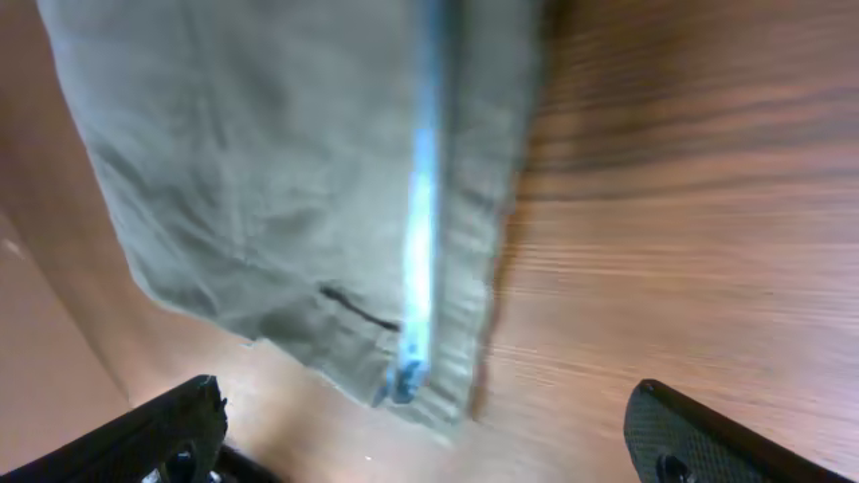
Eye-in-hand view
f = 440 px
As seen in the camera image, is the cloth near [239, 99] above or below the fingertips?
above
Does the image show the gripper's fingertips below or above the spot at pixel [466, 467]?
above
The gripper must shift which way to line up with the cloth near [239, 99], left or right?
left
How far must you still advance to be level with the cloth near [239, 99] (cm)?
~16.0 centimetres
